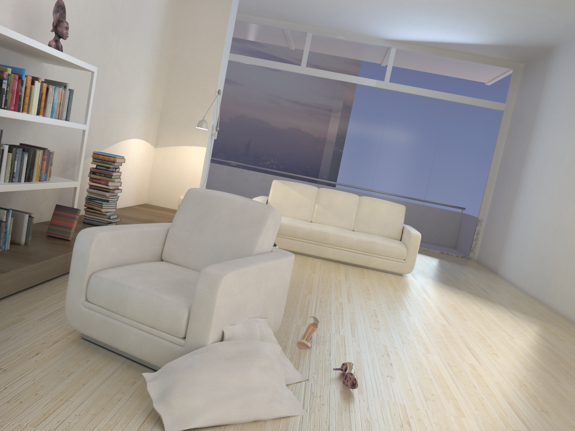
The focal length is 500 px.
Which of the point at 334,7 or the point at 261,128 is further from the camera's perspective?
the point at 261,128

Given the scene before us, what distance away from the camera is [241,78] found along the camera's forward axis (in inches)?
546

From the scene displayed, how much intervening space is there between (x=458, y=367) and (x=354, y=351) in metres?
0.72

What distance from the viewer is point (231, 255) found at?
9.36 feet

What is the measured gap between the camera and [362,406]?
2478 millimetres

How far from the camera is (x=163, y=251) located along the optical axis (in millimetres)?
3050

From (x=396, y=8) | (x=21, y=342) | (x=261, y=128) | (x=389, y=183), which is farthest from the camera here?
(x=261, y=128)

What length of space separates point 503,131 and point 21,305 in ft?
27.3

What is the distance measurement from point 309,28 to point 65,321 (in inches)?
298

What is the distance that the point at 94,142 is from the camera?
5.12 meters

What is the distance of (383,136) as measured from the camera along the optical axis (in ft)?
29.9

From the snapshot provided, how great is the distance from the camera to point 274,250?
3013 millimetres

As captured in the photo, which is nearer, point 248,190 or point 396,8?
point 396,8

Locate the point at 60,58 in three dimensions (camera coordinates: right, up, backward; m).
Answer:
(-1.57, 1.09, -3.45)

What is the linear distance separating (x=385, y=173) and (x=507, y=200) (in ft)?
7.02

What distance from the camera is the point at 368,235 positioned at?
20.9 feet

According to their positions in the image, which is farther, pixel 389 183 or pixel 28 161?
pixel 389 183

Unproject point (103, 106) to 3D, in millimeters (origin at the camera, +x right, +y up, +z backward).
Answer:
(-1910, 1131, -5156)

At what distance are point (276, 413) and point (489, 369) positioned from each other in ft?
6.14

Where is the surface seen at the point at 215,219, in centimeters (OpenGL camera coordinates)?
(-42, -2, -296)

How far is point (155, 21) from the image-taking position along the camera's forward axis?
6.03 metres

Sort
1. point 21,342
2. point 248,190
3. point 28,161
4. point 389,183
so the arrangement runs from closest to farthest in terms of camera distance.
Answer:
1. point 21,342
2. point 28,161
3. point 389,183
4. point 248,190

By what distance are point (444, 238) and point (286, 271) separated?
692 centimetres
